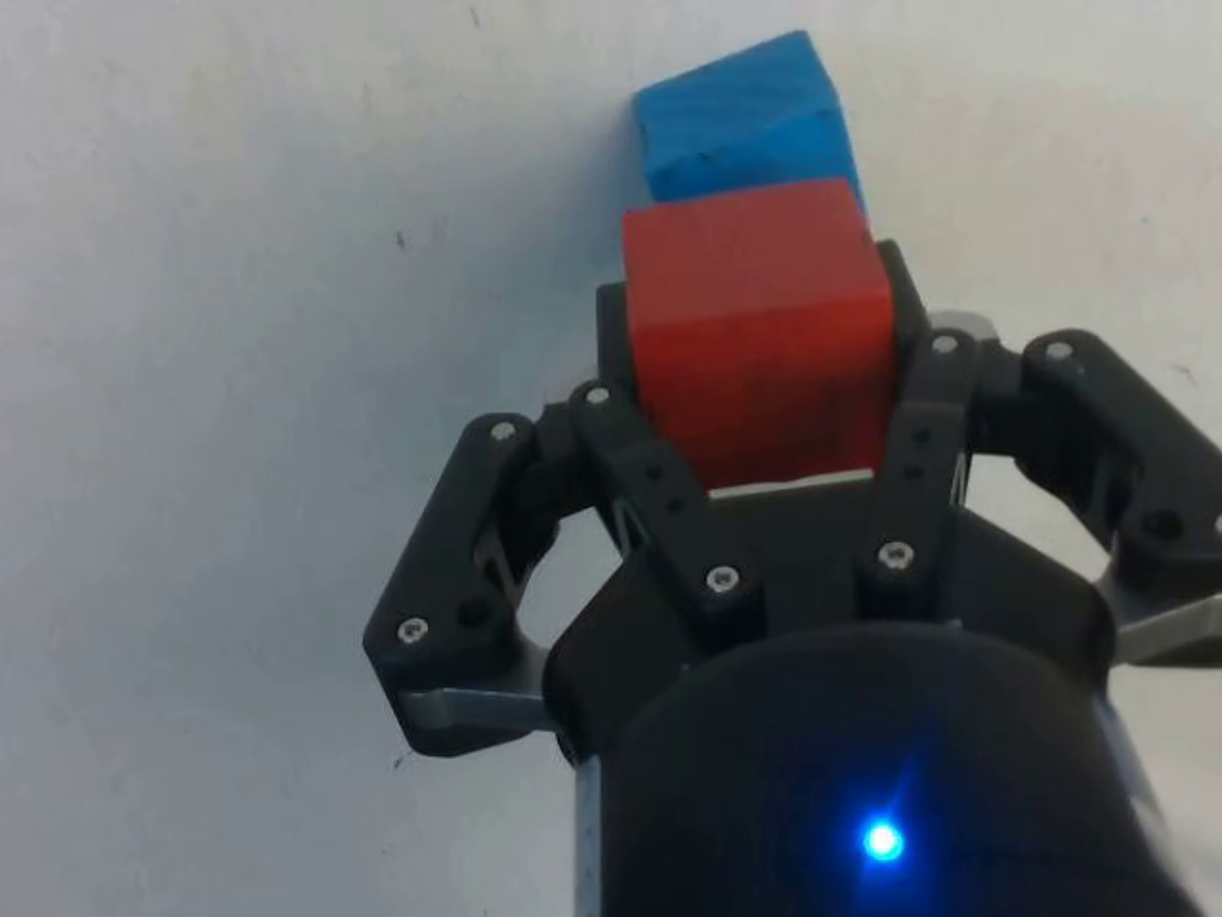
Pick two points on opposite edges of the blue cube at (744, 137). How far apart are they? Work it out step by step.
True size: about 4.9 cm
Opposite edges: (642, 160), (843, 116)
Apparent size = sqrt((843 - 642)^2 + (160 - 116)^2) = 206 px
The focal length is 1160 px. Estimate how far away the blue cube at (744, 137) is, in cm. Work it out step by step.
Distance from the camera = focal length * true size / apparent size = 1160 * 4.9 / 206 = 27.6 cm
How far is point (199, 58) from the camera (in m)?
0.309
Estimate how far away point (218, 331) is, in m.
0.361
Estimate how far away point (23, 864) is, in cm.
53.3
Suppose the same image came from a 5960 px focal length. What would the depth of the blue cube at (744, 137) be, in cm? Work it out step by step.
Distance from the camera = focal length * true size / apparent size = 5960 * 4.9 / 206 = 141.8 cm
